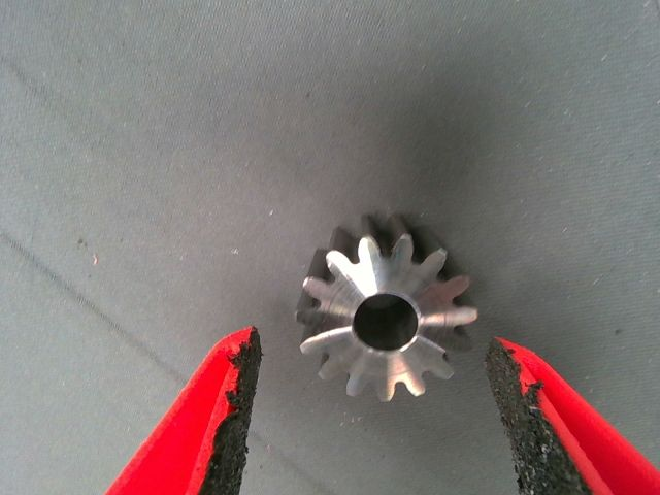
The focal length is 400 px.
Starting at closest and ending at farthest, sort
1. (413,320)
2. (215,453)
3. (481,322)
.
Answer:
1. (215,453)
2. (413,320)
3. (481,322)

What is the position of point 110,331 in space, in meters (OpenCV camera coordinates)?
(-0.070, 0.025, 0.124)

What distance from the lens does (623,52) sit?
0.097 m

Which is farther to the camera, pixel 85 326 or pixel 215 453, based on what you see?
pixel 85 326

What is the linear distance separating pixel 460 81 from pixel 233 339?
0.085m

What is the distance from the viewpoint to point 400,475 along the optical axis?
0.133m

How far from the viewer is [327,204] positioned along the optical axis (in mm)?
110

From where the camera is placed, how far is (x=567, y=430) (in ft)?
0.222

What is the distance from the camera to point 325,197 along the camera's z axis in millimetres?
110

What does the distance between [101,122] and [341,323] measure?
0.274ft

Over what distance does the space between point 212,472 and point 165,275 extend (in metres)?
0.071

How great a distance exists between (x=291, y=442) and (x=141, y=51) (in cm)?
12.3

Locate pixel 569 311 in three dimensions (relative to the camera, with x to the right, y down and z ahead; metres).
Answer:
(0.067, 0.017, 0.115)

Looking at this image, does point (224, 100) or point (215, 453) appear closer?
point (215, 453)

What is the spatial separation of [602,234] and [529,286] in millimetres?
24

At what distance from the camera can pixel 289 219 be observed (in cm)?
11.2

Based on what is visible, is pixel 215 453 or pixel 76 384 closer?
pixel 215 453

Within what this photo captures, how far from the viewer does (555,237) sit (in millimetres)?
109

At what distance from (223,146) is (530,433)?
9.7cm

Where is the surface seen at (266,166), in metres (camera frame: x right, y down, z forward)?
(-0.019, -0.023, 0.108)

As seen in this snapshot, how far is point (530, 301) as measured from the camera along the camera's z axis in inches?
4.51

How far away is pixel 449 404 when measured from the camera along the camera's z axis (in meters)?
0.124

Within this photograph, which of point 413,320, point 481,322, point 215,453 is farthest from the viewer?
point 481,322
